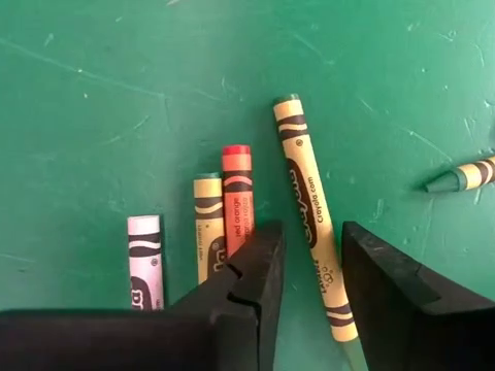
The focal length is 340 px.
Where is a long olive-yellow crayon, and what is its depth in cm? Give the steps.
Position in the image: (290, 114)
Edge pixels: (284, 98), (347, 340)
Size in pixels = √((347 - 284)² + (340 - 98)²) = 250 px
Actual size ≈ 7.6 cm
Distance from the camera = focal length · actual size / size in pixels = 340 · 7.6 / 250 = 10.3 cm
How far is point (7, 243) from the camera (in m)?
0.086
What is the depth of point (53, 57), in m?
0.091
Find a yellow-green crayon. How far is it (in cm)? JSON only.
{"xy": [209, 216], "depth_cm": 9.1}
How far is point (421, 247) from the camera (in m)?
0.112
